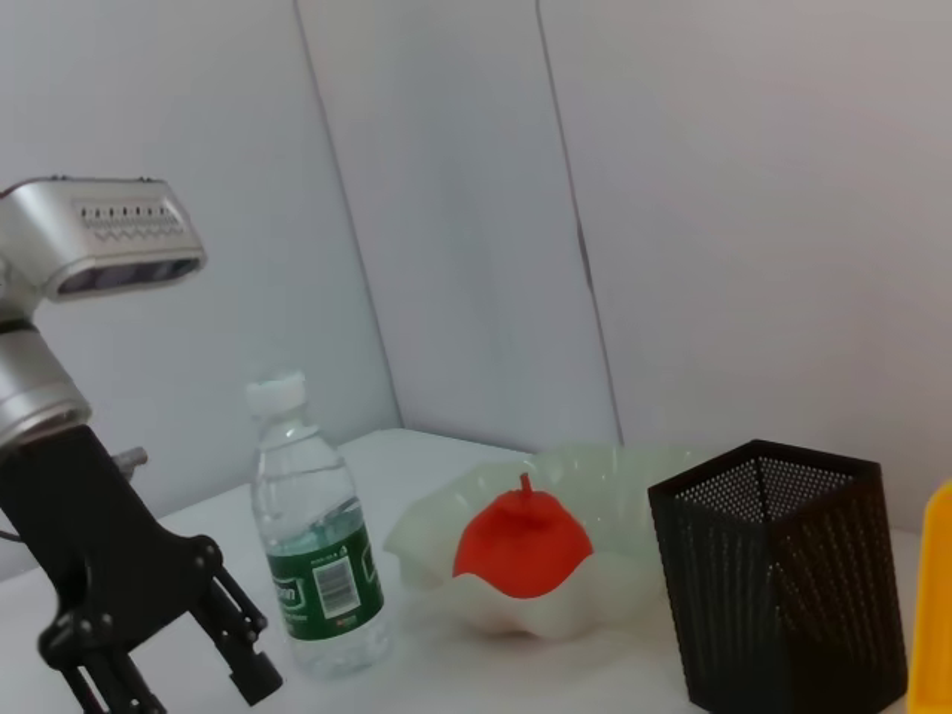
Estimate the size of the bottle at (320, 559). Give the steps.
Actual span ≈ 17.8 cm
Opposite edges: (271, 379), (351, 670)
Apparent span = √((351 - 271)² + (670 - 379)²) = 302 px
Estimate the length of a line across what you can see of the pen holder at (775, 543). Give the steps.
Actual span ≈ 9.6 cm
Opposite edges: (670, 595), (892, 567)
Apparent span = √((892 - 670)² + (595 - 567)²) = 224 px
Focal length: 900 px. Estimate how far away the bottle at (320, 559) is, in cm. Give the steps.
Distance = focal length × actual span / apparent span = 900 × 17.8 / 302 = 53.0 cm
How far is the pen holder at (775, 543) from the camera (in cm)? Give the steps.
Distance = focal length × actual span / apparent span = 900 × 9.6 / 224 = 38.6 cm
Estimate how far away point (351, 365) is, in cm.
106.1
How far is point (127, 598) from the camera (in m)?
0.375
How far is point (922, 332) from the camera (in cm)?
50.5
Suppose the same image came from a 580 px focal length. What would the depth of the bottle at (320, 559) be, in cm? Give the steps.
Distance = focal length × actual span / apparent span = 580 × 17.8 / 302 = 34.2 cm
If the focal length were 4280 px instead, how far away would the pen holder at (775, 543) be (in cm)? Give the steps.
Distance = focal length × actual span / apparent span = 4280 × 9.6 / 224 = 183.4 cm
